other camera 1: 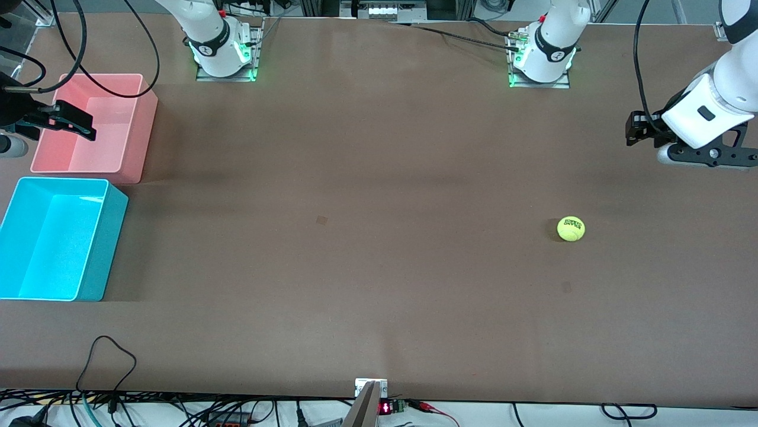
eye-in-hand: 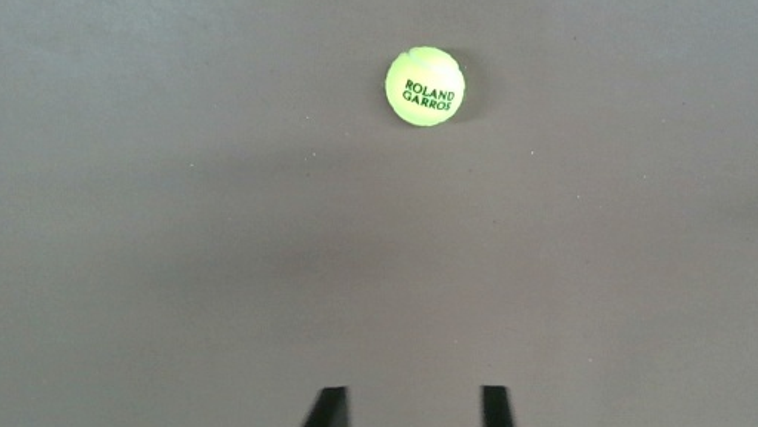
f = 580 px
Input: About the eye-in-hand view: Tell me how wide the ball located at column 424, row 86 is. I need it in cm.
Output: 6.9
